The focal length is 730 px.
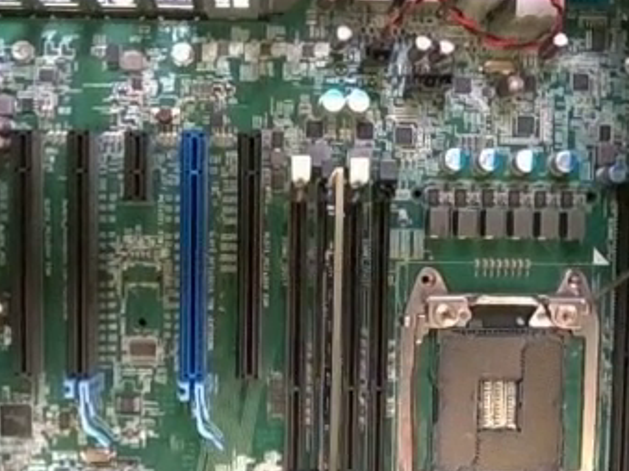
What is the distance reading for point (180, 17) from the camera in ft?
0.89

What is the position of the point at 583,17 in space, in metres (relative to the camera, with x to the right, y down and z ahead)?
(0.100, -0.081, 0.285)

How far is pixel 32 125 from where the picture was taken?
264 millimetres

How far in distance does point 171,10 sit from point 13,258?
0.11 m

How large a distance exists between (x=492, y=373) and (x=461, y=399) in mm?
15

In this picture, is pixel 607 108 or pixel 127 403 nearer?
pixel 127 403

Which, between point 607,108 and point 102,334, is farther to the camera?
point 607,108

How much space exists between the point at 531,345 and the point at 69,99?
0.640 ft

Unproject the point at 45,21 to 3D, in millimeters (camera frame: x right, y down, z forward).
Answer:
(-98, -78, 266)

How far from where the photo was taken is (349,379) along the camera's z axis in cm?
27.2

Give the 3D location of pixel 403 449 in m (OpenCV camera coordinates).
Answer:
(0.033, 0.081, 0.273)

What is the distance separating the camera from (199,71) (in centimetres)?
27.1

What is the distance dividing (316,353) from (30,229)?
0.370 feet

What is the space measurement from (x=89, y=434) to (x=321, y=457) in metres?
0.09

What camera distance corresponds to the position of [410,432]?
274mm

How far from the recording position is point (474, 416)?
0.905ft

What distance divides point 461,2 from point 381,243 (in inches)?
3.45

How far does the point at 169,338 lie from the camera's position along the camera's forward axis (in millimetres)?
268

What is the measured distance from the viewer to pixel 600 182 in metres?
0.28

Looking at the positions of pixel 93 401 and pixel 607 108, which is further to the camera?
pixel 607 108

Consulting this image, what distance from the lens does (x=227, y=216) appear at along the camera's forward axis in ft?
0.89
